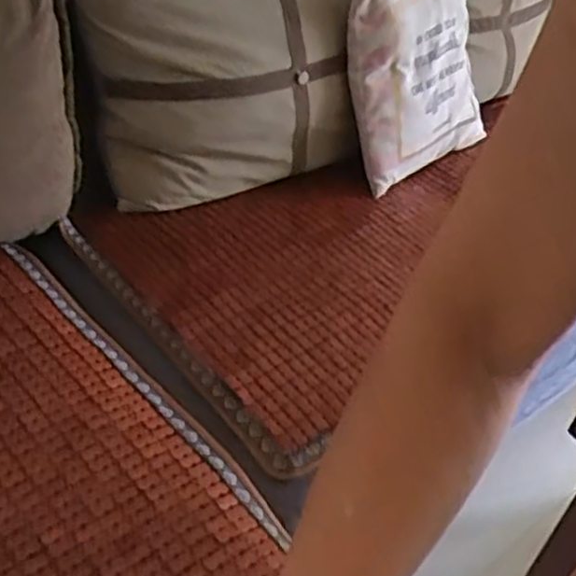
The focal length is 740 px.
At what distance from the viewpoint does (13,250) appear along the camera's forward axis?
3.882 ft

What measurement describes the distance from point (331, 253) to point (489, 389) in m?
0.922

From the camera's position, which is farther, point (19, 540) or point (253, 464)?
point (253, 464)

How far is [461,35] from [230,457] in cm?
101.9

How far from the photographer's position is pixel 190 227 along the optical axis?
129.0cm

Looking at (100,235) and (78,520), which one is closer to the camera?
(78,520)

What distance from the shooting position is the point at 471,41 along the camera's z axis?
5.088ft

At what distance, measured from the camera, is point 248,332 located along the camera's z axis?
1093mm

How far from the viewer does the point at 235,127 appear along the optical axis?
1.277 m

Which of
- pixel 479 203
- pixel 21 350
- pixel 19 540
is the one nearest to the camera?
pixel 479 203

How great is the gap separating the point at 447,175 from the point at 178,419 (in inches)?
32.60

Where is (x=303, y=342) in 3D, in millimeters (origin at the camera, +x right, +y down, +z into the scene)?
(23, 79, 1082)

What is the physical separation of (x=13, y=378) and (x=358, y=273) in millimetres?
552

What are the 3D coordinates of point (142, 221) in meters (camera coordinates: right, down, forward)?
(-0.255, -0.116, 1.289)

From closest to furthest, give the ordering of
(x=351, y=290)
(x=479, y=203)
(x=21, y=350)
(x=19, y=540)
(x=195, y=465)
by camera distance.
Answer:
(x=479, y=203) < (x=19, y=540) < (x=195, y=465) < (x=21, y=350) < (x=351, y=290)

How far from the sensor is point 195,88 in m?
1.208

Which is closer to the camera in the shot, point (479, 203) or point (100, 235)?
point (479, 203)

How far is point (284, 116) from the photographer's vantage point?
1.311m

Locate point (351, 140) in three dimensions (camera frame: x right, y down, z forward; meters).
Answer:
(0.124, -0.288, 1.426)

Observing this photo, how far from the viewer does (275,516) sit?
2.899 ft

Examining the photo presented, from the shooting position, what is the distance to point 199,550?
82.1 centimetres

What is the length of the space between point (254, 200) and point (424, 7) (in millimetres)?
491

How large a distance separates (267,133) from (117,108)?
10.46 inches
